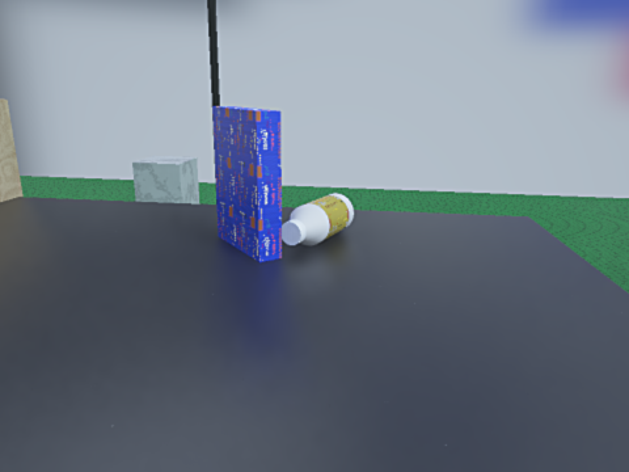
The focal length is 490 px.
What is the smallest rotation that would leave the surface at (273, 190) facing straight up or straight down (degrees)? 90
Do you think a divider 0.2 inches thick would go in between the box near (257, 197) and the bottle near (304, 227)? yes
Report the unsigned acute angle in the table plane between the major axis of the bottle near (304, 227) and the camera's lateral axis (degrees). 62
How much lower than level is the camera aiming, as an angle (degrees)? 17
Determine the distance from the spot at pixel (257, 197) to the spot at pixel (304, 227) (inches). 3.1
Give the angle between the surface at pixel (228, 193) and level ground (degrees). 90
